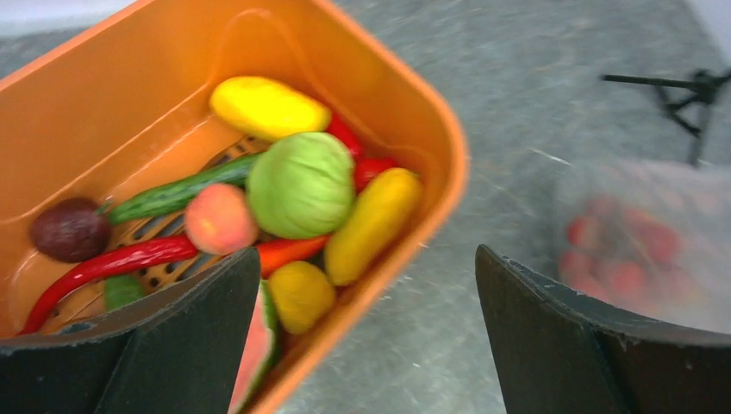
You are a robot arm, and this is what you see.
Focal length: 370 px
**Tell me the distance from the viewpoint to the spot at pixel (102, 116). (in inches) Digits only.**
12.3

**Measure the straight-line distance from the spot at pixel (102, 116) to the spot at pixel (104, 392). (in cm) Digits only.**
32.8

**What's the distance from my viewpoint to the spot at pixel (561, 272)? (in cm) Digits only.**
43.0

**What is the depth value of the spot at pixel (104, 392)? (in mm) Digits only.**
63

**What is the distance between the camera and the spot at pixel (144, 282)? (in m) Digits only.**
0.353

